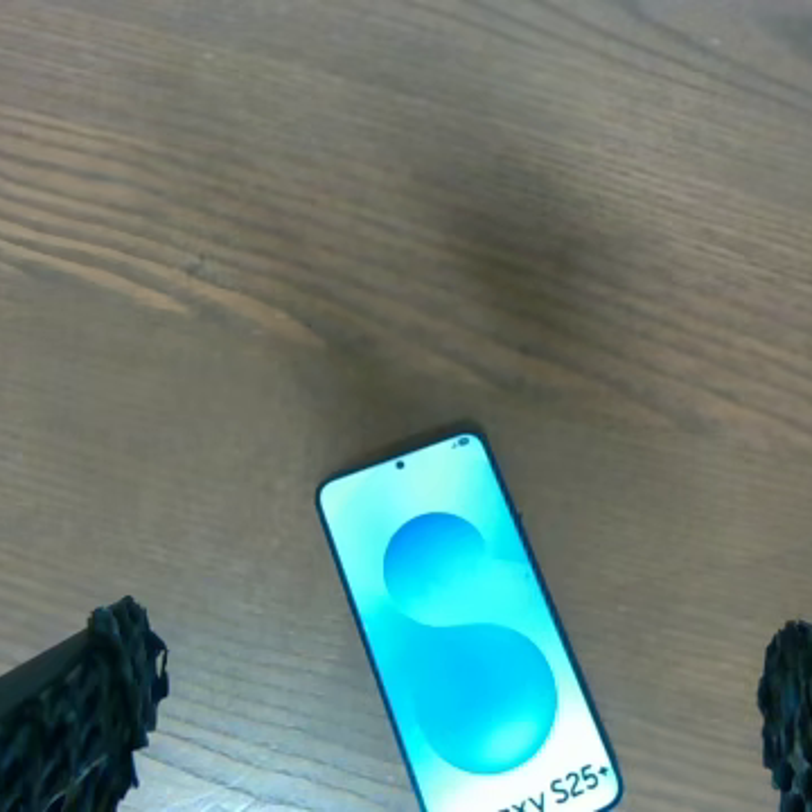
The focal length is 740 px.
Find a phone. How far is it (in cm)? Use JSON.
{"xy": [508, 752], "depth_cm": 27.7}
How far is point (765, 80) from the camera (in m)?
0.396
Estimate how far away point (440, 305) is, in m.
0.336
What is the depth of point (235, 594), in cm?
29.0
